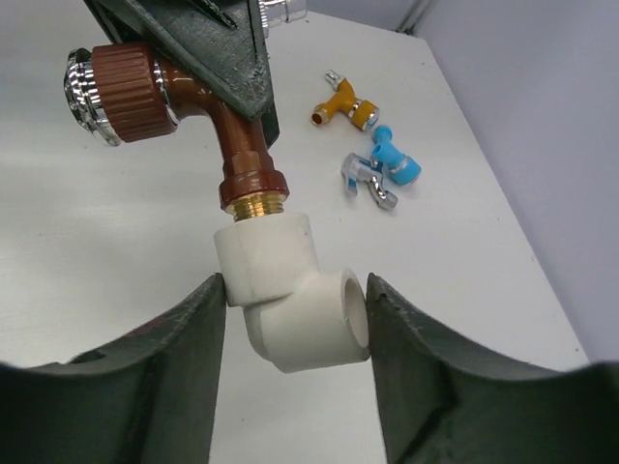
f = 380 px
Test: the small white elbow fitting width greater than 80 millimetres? no
